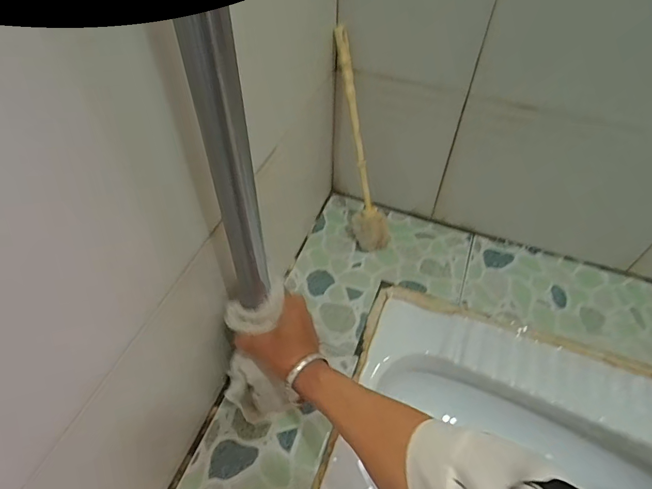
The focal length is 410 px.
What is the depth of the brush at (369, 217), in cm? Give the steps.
Edge pixels: (335, 28), (380, 249)
Physical size across the line of sight ≈ 35.5 cm
Size in the image = √((380 − 335)² + (249 − 28)²) = 226 px
Distance = focal length × physical size / size in the image = 410 × 35.5 / 226 = 64.4 cm
